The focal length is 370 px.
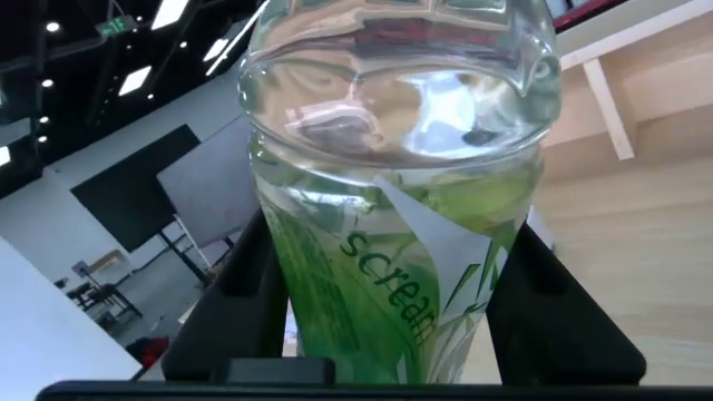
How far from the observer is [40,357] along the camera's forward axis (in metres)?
2.518

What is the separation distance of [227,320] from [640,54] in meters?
0.650

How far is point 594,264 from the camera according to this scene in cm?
40.9

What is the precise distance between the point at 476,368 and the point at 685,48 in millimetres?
497

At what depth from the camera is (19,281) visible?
252.9 centimetres

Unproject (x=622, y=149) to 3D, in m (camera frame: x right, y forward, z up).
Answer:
(0.378, 0.519, 0.071)

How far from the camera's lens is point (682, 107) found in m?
0.527

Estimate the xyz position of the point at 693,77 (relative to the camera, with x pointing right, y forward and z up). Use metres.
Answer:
(0.460, 0.500, 0.167)

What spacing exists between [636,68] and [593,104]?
0.262 feet

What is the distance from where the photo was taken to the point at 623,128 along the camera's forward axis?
0.500 metres

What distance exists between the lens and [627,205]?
45.0cm

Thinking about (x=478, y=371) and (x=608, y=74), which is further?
(x=608, y=74)

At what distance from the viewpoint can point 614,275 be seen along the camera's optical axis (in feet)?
1.260

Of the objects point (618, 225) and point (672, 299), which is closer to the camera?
point (672, 299)

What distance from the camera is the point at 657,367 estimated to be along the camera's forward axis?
0.968 feet

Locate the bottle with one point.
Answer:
(401,223)

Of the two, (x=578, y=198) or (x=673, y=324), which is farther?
(x=578, y=198)

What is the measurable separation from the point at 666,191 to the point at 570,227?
0.356ft
